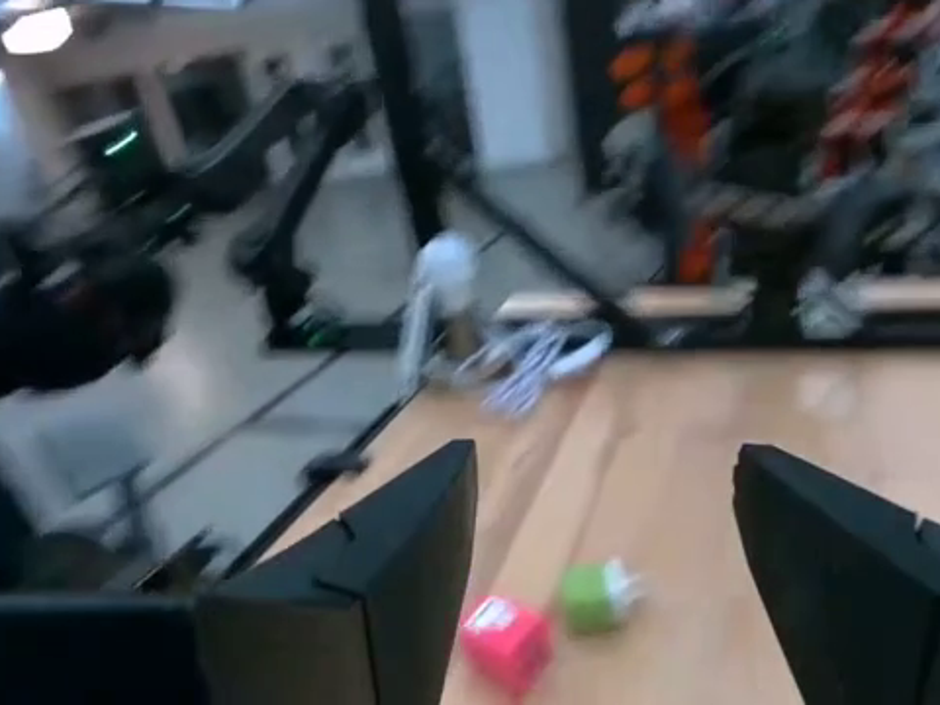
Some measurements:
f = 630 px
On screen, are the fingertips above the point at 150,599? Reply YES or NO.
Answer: YES
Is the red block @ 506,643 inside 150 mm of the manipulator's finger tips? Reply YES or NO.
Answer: NO
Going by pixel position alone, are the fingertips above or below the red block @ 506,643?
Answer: above
